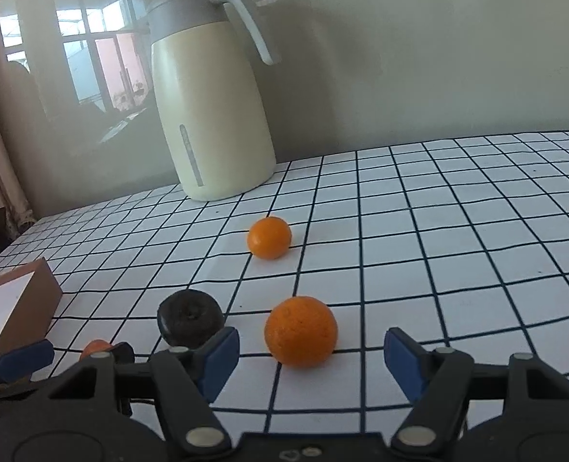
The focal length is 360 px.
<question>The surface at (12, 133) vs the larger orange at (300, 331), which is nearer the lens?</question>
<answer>the larger orange at (300, 331)</answer>
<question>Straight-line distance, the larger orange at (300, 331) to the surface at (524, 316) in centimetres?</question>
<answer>approximately 13.1 cm</answer>
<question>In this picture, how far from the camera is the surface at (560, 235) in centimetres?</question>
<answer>approximately 22.2 cm</answer>
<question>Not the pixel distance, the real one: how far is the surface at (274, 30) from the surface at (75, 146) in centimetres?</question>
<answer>approximately 43.7 cm</answer>
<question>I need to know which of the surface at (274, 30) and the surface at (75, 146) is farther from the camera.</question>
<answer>the surface at (75, 146)</answer>
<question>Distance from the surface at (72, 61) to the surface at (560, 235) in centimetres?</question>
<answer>approximately 75.2 cm</answer>
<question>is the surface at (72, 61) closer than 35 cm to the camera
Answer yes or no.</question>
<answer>no</answer>
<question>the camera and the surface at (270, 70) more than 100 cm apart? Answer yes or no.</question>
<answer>no</answer>
